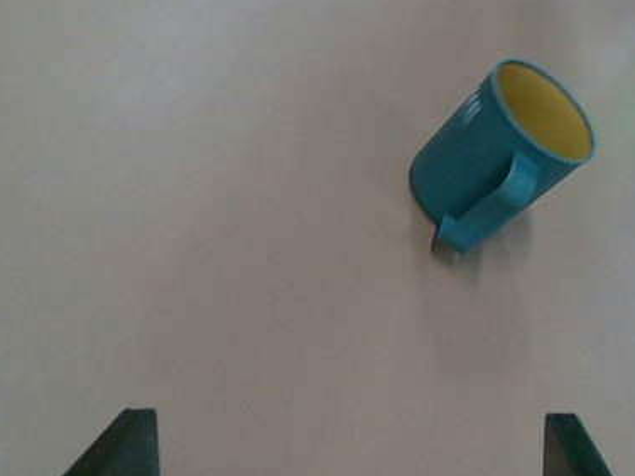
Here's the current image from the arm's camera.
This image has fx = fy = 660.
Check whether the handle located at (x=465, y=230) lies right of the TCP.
yes
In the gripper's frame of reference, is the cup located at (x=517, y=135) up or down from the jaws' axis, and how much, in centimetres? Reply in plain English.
The TCP, moving up or down in the tool frame to center on the cup located at (x=517, y=135), needs to go 6.8 centimetres up.
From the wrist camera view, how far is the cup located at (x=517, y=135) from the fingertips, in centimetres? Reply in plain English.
Distance from the claw tips to the cup located at (x=517, y=135) is estimated at 23.0 centimetres.
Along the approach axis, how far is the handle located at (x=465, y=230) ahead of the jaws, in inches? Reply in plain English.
Measured along the approach axis, the fingertips are short of the handle located at (x=465, y=230) by 9.0 inches.
